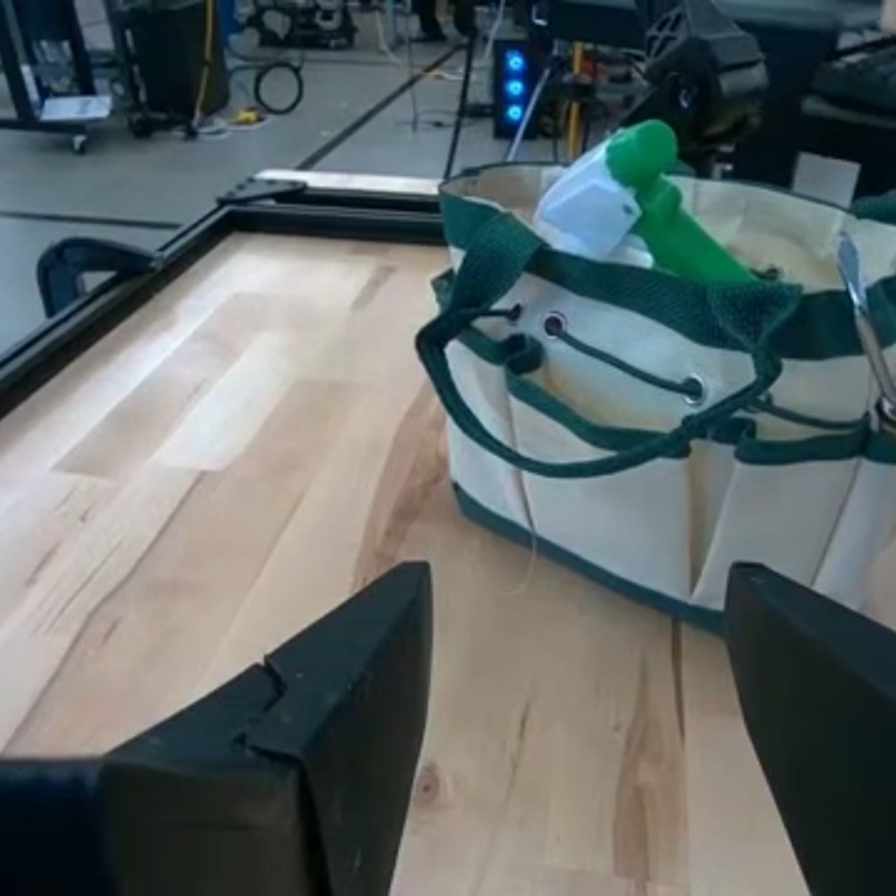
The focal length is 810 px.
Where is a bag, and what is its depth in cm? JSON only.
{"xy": [678, 449], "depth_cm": 26.9}
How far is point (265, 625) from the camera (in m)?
0.323
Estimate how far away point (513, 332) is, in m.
0.290
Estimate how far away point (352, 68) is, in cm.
516.9
